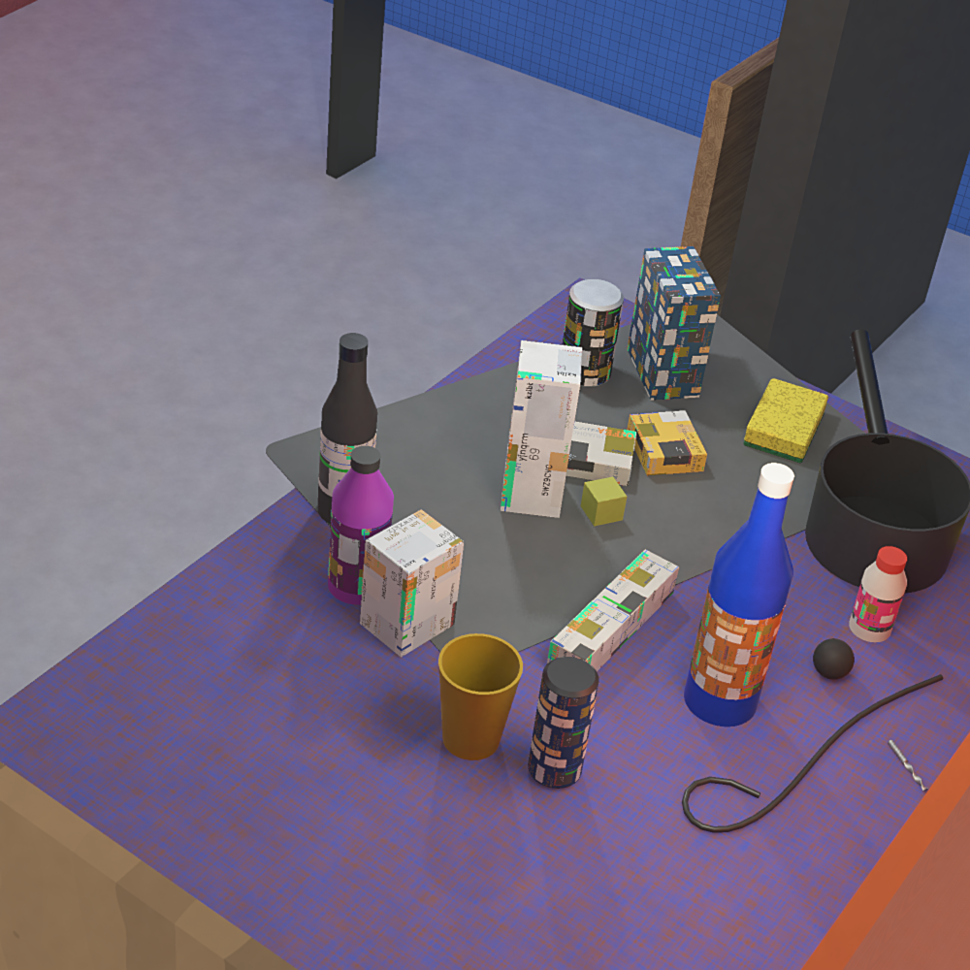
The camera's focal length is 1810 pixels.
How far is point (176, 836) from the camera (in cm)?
166.2
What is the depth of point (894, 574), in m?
1.896
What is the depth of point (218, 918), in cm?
99.3
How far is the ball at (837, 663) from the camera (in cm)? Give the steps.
Real size ≈ 4.2 cm
Edge pixels: (819, 644), (848, 674)
Size in pixels = sqrt((848 - 819)^2 + (674 - 644)^2) = 42 px
Depth = focal length * real size / size in pixels = 1810 * 4.2 / 42 = 181.0 cm
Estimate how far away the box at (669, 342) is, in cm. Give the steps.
Real size ≈ 18.9 cm
Edge pixels: (660, 398), (686, 246)
Size in pixels = sqrt((686 - 660)^2 + (398 - 246)^2) = 154 px
Depth = focal length * real size / size in pixels = 1810 * 18.9 / 154 = 222.1 cm
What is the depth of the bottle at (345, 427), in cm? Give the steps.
Real size ≈ 5.8 cm
Edge pixels: (321, 427), (376, 429)
Size in pixels = sqrt((376 - 321)^2 + (429 - 427)^2) = 55 px
Depth = focal length * real size / size in pixels = 1810 * 5.8 / 55 = 190.9 cm
